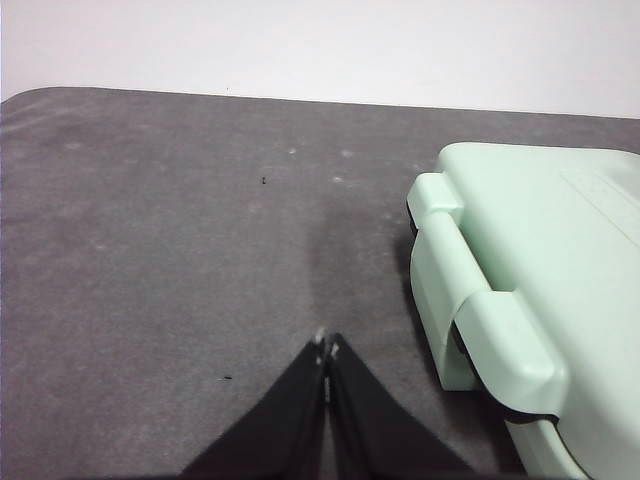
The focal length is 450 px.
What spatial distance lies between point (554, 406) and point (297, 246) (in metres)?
0.229

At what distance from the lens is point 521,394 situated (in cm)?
17.4

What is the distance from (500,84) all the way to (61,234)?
0.630 meters

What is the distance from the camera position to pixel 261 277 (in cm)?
33.1

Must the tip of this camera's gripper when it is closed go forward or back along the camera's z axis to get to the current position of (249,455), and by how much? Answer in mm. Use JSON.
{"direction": "back", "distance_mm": 53}

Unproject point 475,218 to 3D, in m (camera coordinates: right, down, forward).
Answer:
(0.084, -0.012, 0.259)

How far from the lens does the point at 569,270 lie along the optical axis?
0.684 feet

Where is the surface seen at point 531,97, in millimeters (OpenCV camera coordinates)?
(319, -224, 714)

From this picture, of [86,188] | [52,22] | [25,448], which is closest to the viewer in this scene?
[25,448]

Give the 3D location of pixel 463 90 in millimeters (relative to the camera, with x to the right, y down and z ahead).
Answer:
(209, -231, 703)

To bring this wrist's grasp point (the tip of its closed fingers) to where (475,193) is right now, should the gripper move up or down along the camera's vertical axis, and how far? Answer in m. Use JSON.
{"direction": "up", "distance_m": 0.058}

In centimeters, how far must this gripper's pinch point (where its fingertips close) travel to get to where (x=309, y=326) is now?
17.2

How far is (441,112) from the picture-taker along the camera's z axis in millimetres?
689

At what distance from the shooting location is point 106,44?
0.634 meters

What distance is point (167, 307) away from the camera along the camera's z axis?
29.8 centimetres

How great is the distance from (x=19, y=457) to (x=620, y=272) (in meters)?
0.290

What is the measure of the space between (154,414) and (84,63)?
1.942ft

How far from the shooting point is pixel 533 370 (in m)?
0.171

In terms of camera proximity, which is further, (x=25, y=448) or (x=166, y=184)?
(x=166, y=184)

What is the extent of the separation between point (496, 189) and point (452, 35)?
0.472 metres

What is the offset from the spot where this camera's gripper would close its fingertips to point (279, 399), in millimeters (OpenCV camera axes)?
(-10, 1, -37)

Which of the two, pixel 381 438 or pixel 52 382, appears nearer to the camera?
pixel 381 438

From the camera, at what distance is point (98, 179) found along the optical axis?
1.433 ft

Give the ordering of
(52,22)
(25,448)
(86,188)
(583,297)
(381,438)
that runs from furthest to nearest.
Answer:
(52,22) > (86,188) > (25,448) > (583,297) > (381,438)

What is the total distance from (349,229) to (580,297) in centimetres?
22.1

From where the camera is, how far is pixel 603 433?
0.502ft

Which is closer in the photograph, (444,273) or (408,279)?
(444,273)
